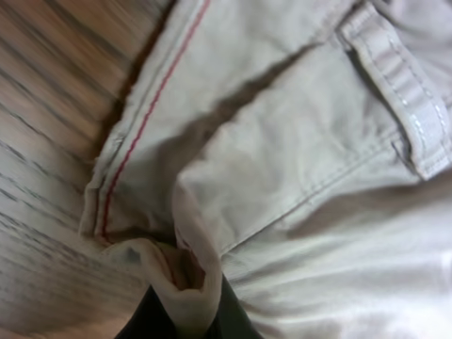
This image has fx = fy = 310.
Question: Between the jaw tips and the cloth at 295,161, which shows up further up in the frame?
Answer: The cloth at 295,161

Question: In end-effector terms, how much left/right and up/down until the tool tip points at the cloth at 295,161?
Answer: Right 1.4 inches, then up 1.1 inches

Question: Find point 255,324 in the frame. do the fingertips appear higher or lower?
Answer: Higher

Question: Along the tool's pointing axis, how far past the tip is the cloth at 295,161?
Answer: About 1.0 inches

